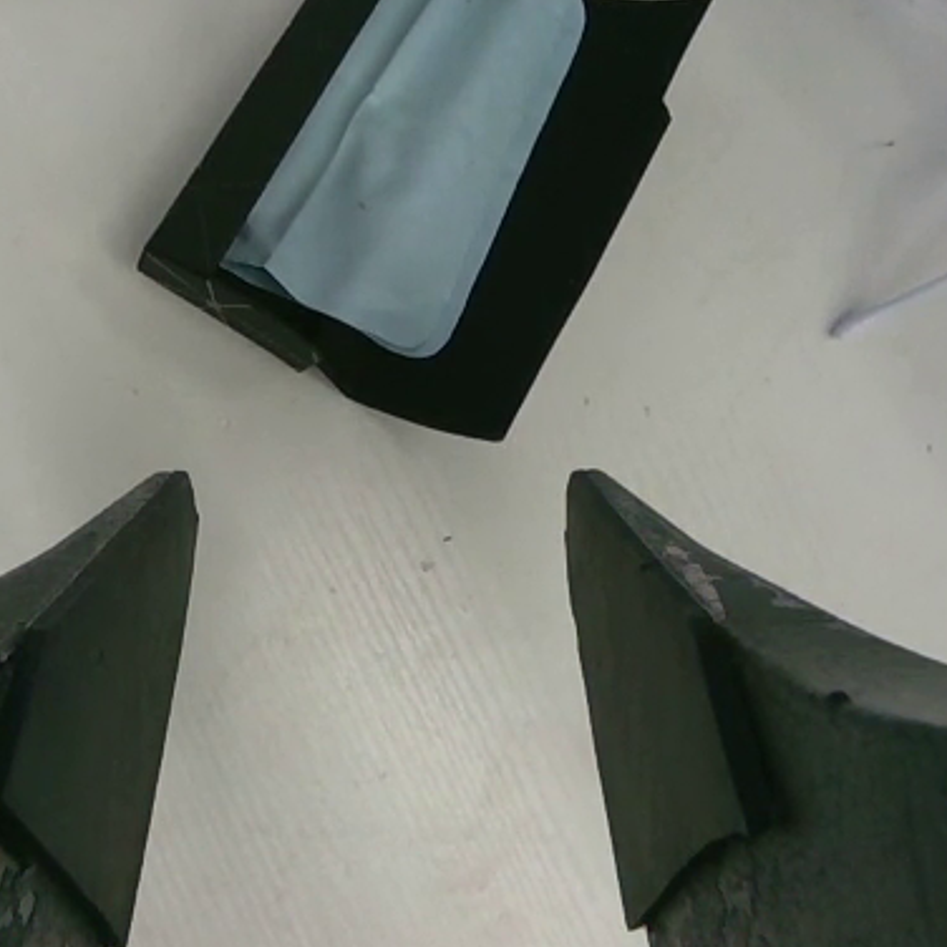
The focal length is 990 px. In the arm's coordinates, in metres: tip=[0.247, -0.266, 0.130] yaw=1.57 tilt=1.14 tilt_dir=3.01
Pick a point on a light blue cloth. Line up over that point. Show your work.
Light blue cloth: at (371, 227)
Spot straight below the gripper: (254, 539)
Error right in the picture ~ 0.028 m
Error up in the picture ~ 0.085 m
Picture right, in the arm's axes = (cos(yaw), sin(yaw)) = (cos(1.57), sin(1.57)) = (0.001, 1.000)
Picture up, in the arm's axes = (-sin(yaw), cos(yaw)) = (-1.000, 0.001)
Move = error right * picture right + error up * picture up = 0.028 * (0.001, 1.000) + 0.085 * (-1.000, 0.001) = (-0.085, 0.028) m
New position = tip + move = (0.247, -0.266) + (-0.085, 0.028) = (0.162, -0.238) m
Length of the move = sqrt((-0.085)**2 + 0.028**2) = 0.089 m
Lined up already (within 0.02 m)? 0.089 >= 0.02, so no
